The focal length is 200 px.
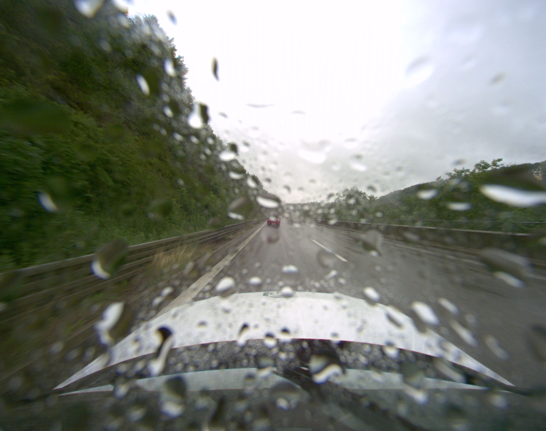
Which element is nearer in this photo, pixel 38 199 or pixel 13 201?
pixel 13 201

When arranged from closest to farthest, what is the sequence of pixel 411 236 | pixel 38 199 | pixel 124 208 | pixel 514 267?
pixel 38 199 < pixel 514 267 < pixel 124 208 < pixel 411 236

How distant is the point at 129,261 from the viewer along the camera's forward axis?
435cm

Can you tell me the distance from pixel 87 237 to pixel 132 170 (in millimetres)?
3313

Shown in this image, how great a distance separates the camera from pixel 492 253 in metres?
7.11

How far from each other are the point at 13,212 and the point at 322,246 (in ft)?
31.0

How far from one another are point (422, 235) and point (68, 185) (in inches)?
566

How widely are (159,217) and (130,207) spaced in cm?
129

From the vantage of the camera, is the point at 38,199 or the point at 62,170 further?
the point at 62,170

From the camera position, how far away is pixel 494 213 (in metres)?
12.9

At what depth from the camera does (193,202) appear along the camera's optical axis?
45.3ft

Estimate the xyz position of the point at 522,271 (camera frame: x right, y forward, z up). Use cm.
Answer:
(642, 534, -147)

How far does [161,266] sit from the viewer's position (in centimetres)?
490

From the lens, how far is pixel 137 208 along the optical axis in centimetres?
790

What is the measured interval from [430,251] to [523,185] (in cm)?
1989

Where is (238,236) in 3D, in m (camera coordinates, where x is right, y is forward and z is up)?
(-2.48, 13.17, -1.43)

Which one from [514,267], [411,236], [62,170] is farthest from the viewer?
[411,236]

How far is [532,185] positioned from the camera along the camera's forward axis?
18850 mm

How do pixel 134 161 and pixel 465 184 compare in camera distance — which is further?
pixel 465 184

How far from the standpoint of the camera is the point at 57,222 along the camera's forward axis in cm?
438

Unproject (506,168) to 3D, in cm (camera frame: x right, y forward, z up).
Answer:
(2094, 1866, 412)

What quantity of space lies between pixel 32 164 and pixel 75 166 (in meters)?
1.58

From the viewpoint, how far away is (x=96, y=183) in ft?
21.9
